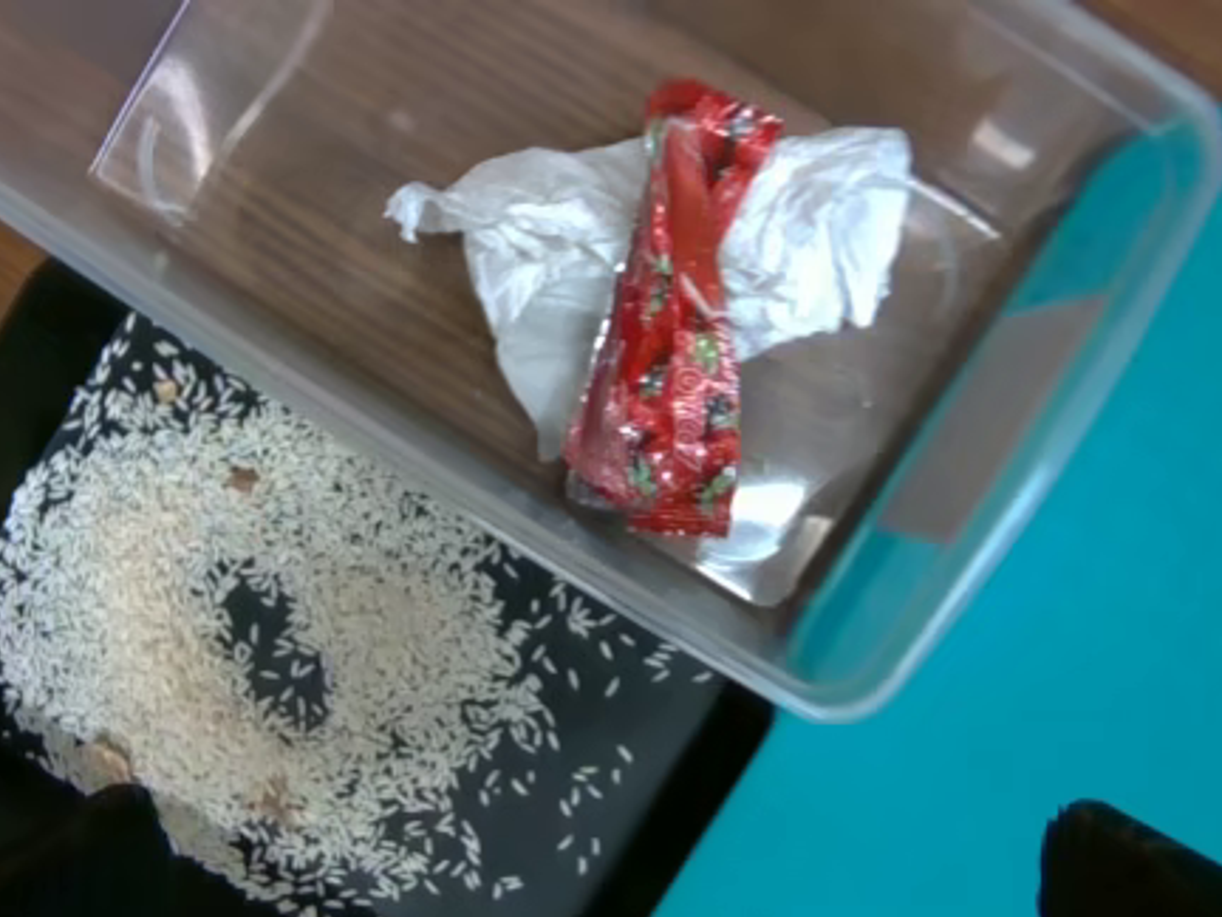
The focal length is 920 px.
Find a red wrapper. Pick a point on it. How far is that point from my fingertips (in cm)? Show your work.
Where the fingertips would meet: at (600, 838), depth ≈ 9.5 cm
Red wrapper: at (652, 451), depth ≈ 27.7 cm
Forward = object depth - fingertip depth = 27.7 - 9.5 = 18.2 cm
Right of the fingertips ≈ 1.4 cm
Down from the fingertips ≈ -5.2 cm
Distance = √(forward² + right² + down²) = √(18.2² + 1.4² + (-5.2)²) = 19.0 cm
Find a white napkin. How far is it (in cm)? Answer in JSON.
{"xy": [538, 208], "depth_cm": 26.4}
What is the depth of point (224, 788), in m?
0.325
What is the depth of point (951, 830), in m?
0.328
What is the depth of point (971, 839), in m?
0.328
